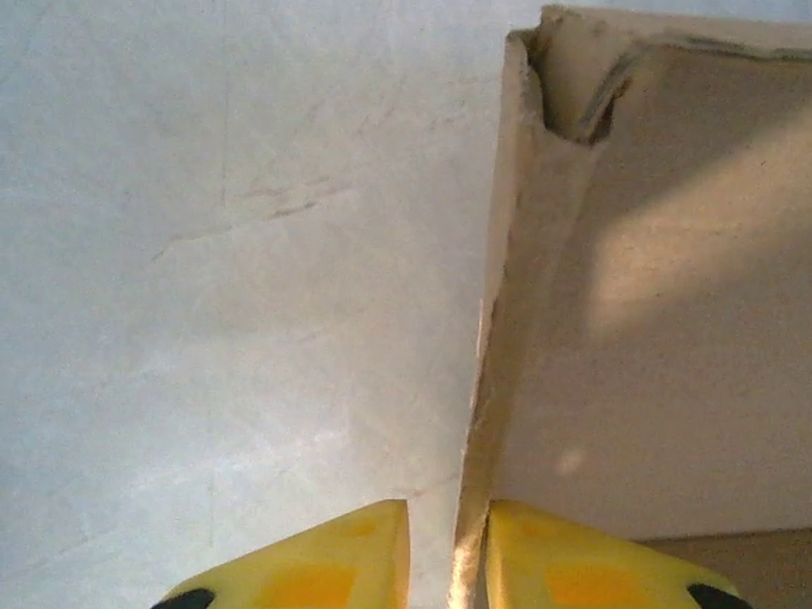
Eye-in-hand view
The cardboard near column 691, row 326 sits 8 centimetres from the gripper's fingertips.
